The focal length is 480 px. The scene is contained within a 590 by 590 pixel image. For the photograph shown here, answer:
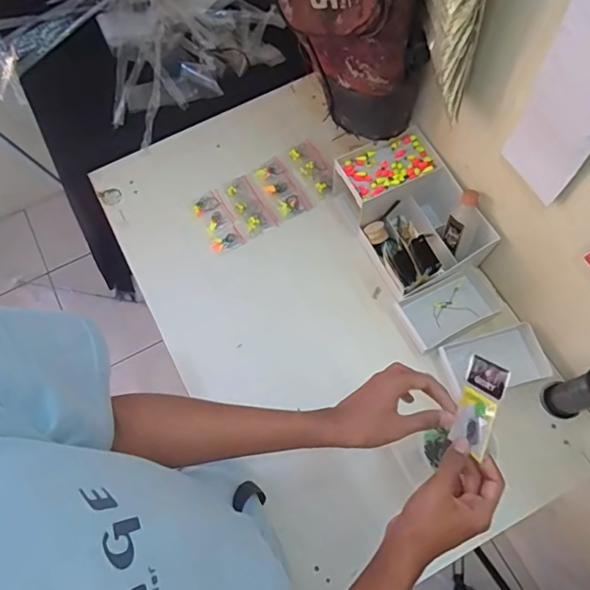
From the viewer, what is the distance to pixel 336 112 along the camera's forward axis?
74.1cm

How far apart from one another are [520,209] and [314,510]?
1.613ft

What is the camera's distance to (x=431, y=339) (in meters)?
0.704

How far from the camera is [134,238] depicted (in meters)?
0.832

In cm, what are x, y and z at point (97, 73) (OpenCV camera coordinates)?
(-38.3, -42.9, 93.2)

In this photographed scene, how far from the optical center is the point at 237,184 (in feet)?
2.733

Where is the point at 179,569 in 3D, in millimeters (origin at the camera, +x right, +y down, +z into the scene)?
(-73, 174, 300)

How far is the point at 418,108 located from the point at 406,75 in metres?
0.088

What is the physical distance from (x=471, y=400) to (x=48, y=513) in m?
0.394

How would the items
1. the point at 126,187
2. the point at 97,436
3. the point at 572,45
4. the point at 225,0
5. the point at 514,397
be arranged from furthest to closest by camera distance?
the point at 225,0, the point at 126,187, the point at 514,397, the point at 572,45, the point at 97,436

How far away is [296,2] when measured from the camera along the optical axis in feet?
1.880

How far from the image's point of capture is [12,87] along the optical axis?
0.964 m

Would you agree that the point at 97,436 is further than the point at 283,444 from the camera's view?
No

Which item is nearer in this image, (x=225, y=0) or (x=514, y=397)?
(x=514, y=397)

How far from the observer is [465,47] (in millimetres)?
515

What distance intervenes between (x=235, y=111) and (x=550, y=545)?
1100mm

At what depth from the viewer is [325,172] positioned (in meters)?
0.837

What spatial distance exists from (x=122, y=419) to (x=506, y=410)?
0.529m

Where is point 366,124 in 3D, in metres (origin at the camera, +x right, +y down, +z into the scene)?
(0.107, -0.257, 0.736)

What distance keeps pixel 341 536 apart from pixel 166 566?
1.338 ft

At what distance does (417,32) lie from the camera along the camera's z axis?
0.604 metres

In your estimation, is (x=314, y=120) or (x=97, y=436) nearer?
(x=97, y=436)

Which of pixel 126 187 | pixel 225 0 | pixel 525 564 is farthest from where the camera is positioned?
pixel 525 564
